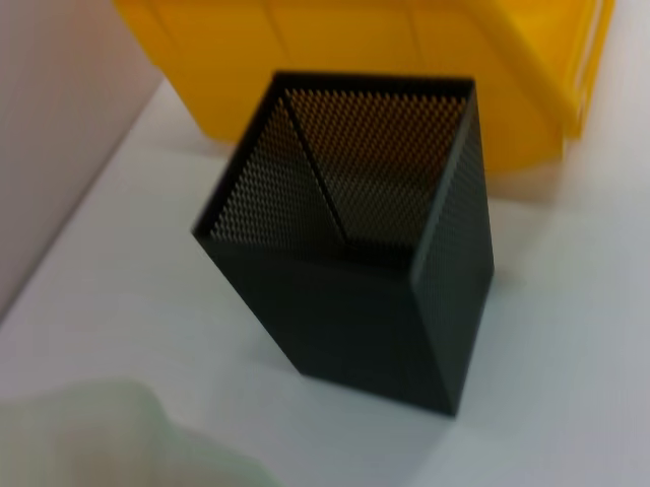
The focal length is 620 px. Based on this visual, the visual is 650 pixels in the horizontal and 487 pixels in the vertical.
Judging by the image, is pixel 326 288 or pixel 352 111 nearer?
pixel 326 288

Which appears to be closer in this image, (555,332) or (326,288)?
(326,288)

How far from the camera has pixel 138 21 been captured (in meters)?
0.296

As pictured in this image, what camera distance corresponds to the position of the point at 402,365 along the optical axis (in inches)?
8.53

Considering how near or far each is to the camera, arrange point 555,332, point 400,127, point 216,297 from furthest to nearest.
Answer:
point 216,297, point 555,332, point 400,127

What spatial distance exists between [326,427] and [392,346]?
73 mm

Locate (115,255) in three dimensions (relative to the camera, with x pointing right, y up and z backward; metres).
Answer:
(-0.114, -0.005, -0.350)

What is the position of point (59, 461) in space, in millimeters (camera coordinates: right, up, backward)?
(-103, -85, -248)

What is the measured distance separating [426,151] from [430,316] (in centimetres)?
6.9

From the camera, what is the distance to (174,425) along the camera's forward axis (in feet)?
0.923

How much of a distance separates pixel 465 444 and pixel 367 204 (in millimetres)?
106

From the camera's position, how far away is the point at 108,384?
30.3cm

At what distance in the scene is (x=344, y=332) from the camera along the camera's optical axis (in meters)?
0.210

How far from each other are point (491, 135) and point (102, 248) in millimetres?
222

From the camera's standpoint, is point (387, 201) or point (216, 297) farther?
point (216, 297)

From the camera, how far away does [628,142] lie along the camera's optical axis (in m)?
0.293

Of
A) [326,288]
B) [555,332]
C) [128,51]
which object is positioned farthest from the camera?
[128,51]

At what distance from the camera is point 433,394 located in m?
0.230

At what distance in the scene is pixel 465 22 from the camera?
0.727 feet

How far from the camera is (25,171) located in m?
0.346

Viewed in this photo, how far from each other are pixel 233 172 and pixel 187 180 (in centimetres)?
16.8

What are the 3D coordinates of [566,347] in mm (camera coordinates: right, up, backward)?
(99, -41, -250)
